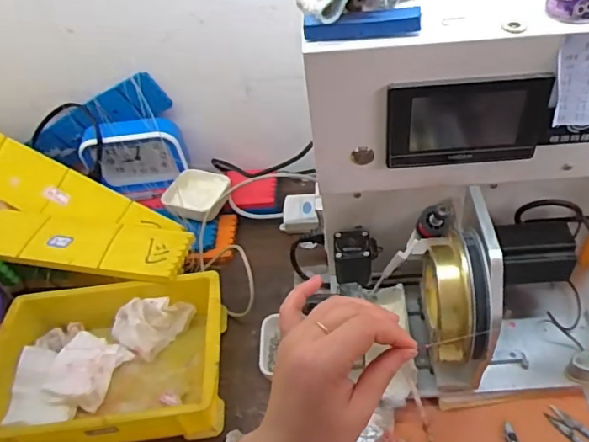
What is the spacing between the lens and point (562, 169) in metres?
0.474

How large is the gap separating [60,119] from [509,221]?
2.100 ft

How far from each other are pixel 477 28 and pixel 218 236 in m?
0.455

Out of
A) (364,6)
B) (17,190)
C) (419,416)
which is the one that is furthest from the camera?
(17,190)

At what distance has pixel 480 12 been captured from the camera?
410mm

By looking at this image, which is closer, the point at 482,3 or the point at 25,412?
the point at 482,3

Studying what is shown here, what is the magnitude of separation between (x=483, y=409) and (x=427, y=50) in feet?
1.198

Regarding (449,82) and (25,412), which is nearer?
(449,82)

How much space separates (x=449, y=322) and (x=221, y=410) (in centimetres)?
27.4

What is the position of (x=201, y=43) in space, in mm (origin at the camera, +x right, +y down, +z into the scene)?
(-126, -244, 729)

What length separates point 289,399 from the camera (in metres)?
0.312

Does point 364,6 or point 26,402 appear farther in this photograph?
point 26,402

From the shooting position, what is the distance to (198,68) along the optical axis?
74.6cm

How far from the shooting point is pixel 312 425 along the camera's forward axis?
314 millimetres

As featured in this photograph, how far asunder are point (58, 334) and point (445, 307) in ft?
1.534

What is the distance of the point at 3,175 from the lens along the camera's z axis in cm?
73.8

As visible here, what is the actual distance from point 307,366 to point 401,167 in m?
0.236

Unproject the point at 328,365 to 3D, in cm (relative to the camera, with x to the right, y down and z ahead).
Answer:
(2.2, 9.2, 31.2)

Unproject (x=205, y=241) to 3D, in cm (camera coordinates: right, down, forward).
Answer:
(-12.2, 3.0, 72.2)

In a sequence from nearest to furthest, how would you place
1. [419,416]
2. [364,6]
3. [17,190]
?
[364,6] → [419,416] → [17,190]

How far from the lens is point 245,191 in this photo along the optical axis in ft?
2.528

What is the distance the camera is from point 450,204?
1.802 ft

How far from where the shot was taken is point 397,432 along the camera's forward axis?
503 millimetres
